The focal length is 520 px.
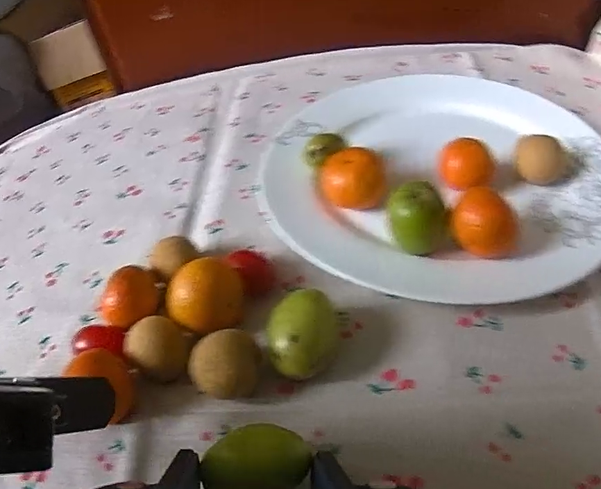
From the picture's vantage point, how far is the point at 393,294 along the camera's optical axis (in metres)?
0.21

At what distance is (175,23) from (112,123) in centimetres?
10.1

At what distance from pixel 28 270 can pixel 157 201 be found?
0.300ft

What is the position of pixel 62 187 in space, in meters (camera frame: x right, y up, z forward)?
(-0.174, 0.048, 0.355)

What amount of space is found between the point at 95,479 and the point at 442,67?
0.36 metres

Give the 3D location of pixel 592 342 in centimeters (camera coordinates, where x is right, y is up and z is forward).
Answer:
(12.2, -3.5, 18.8)

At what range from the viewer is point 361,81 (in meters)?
0.38

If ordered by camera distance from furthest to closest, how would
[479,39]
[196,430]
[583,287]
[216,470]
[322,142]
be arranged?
[479,39], [322,142], [583,287], [196,430], [216,470]

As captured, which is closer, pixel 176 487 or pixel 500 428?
pixel 176 487

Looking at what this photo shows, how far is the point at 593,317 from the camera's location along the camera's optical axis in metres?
0.20

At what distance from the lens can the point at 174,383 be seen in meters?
0.21

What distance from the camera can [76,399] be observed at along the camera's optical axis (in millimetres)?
140

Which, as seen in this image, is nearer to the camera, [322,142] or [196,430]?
[196,430]

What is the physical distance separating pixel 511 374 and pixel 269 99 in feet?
0.89

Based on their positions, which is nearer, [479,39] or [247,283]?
[247,283]

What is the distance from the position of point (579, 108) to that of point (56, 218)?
373 mm

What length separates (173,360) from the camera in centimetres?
20.1

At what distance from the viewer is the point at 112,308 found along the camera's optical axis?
0.723 ft

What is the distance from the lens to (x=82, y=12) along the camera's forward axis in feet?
1.30

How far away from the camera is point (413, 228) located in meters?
0.22

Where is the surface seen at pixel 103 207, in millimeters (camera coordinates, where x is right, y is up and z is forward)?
(-128, 28, 322)

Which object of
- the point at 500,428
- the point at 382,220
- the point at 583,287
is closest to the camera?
the point at 500,428

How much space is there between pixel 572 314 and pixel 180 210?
217 mm
